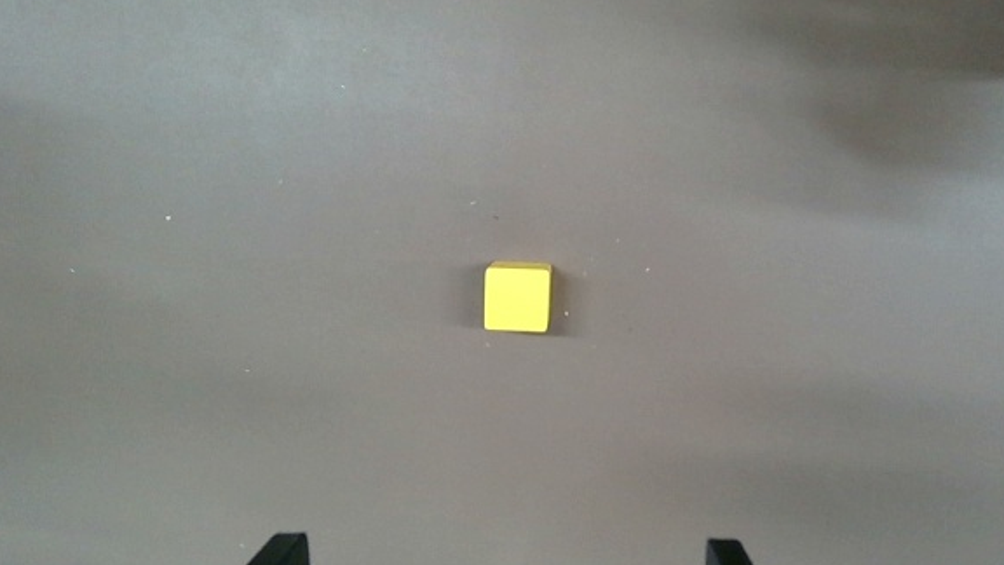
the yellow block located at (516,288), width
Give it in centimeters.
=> 5.0
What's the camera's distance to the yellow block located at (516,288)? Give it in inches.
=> 20.6
